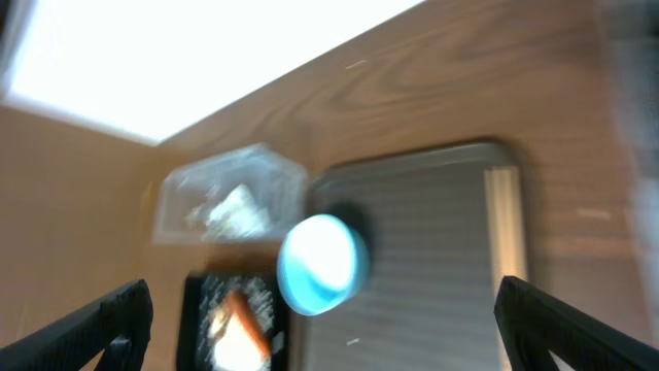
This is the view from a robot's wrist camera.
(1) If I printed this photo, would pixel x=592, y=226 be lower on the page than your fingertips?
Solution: No.
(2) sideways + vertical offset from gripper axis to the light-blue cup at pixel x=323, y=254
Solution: It's 6 mm to the left and 215 mm down in the gripper's frame.
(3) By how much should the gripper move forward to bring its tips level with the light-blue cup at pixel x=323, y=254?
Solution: Estimated 317 mm.
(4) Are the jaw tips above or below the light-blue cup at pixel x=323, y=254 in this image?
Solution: In the image, the jaw tips are below the light-blue cup at pixel x=323, y=254.
